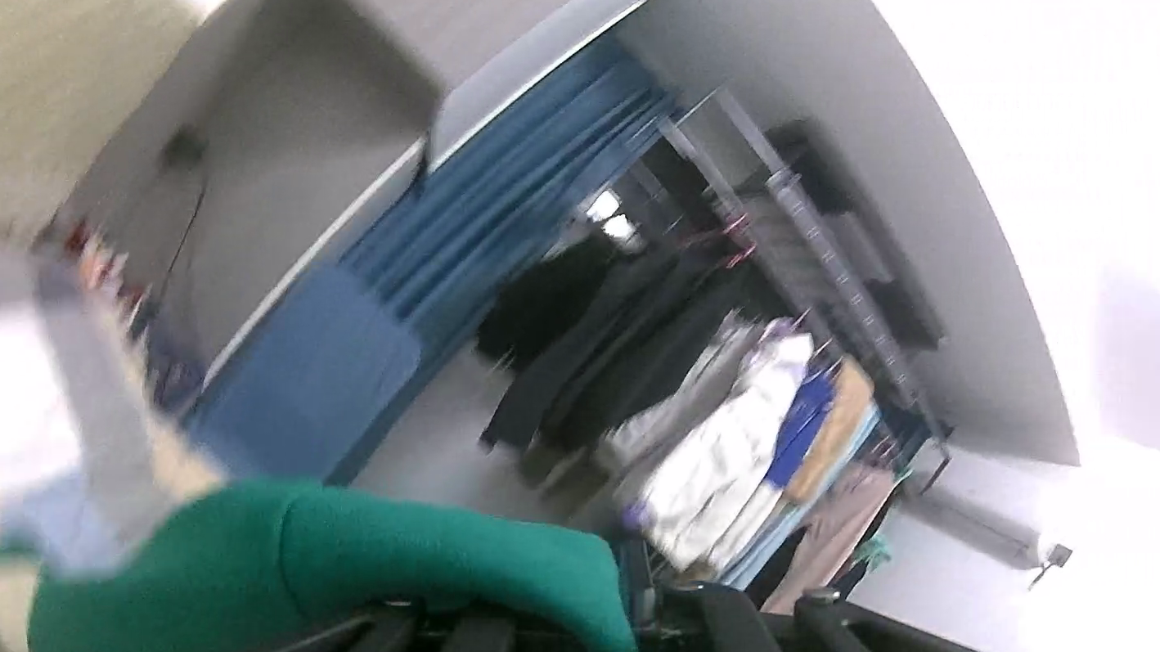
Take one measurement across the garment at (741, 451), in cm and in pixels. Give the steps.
Actual size ~ 23.9 cm
Edge pixels: (703, 421), (765, 470)
Apparent size = sqrt((765 - 703)**2 + (470 - 421)**2) = 79 px
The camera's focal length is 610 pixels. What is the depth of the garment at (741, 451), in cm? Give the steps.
Depth = focal length * actual size / apparent size = 610 * 23.9 / 79 = 184.5 cm
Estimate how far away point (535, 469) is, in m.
2.441
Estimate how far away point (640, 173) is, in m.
2.436
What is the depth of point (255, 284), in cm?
126.7
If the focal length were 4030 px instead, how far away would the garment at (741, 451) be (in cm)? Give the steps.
Depth = focal length * actual size / apparent size = 4030 * 23.9 / 79 = 1219.2 cm
